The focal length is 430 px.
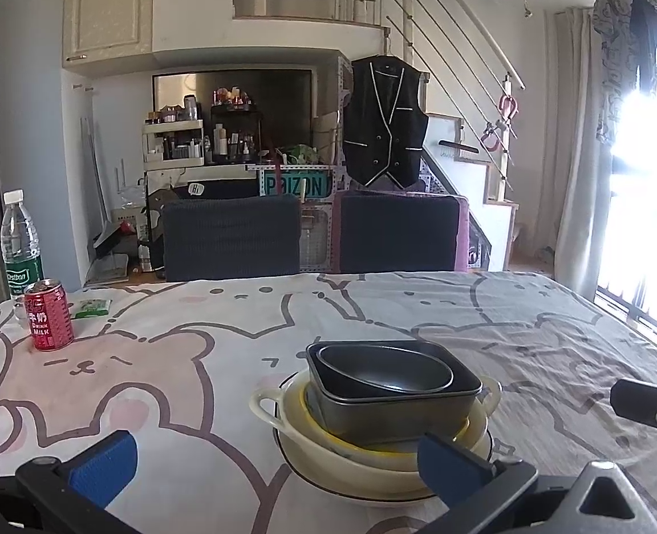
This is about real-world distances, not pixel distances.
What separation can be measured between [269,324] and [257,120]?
2023 mm

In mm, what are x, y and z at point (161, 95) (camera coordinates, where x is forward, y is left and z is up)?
(2336, 980, 1092)

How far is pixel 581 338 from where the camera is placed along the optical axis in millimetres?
639

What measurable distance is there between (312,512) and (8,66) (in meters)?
2.53

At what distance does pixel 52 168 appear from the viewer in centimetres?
188.8

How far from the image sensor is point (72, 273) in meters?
2.08

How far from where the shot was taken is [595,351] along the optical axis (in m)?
0.59

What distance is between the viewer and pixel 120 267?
2337 mm

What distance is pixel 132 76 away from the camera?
227.1cm

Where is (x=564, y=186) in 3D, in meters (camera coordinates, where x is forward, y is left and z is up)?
(2.926, -1.837, 0.687)

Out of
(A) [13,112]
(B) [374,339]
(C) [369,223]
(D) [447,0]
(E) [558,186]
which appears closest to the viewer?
(B) [374,339]

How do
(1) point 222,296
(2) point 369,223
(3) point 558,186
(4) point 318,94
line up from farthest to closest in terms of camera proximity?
(3) point 558,186 → (4) point 318,94 → (2) point 369,223 → (1) point 222,296

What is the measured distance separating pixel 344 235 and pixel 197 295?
2.238 ft

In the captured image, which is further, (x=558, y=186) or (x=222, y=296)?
(x=558, y=186)

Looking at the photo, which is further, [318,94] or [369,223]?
[318,94]

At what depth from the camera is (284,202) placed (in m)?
1.19

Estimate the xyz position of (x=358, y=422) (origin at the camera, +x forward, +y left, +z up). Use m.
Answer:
(0.297, -0.023, -0.112)

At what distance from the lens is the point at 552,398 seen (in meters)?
0.47

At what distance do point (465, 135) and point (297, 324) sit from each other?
2.16 meters

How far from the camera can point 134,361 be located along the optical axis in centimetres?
50.8

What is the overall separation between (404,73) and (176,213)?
1.63m

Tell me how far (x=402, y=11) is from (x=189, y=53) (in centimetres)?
119.0

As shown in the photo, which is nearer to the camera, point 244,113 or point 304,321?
point 304,321
